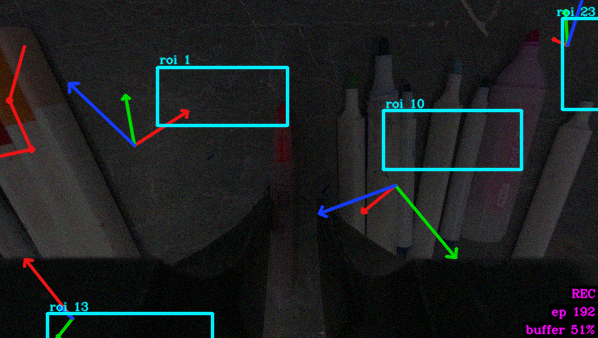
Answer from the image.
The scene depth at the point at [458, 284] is 33 millimeters.
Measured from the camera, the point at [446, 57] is 142 millimeters away.
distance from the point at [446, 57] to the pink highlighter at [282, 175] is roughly 95 millimeters
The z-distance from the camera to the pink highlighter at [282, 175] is 139 millimeters.
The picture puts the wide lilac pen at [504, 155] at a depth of 144 millimeters.
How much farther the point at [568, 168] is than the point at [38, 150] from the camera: 27 millimeters.
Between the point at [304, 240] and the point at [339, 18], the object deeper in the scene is the point at [304, 240].
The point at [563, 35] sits 144 millimeters from the camera.
